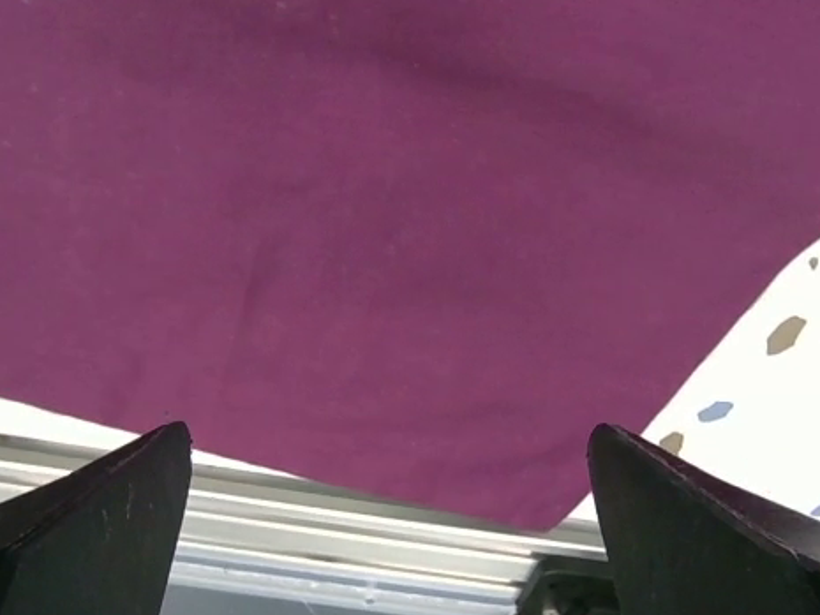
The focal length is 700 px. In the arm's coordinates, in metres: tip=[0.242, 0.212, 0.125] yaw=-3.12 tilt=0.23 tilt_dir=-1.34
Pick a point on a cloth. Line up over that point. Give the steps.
Cloth: at (394, 205)
Where the gripper would land: (407, 205)
Offset right in the image ≈ -0.004 m
Offset up in the image ≈ 0.000 m
Image right, in the arm's axes = (cos(yaw), sin(yaw)) = (cos(-3.12), sin(-3.12)) = (-1.000, -0.022)
Image up, in the arm's axes = (-sin(yaw), cos(yaw)) = (0.022, -1.000)
Move = offset right × image right + offset up × image up = -0.004 × (-1.000, -0.022) + 0.000 × (0.022, -1.000) = (0.004, 0.000) m
New position = tip + move = (0.242, 0.212) + (0.004, 0.000) = (0.246, 0.212) m
Distance to move = √(0.004² + 0.000²) = 0.004 m
Lined up before the move (within 0.02 m)? 0.004 < 0.02, so yes
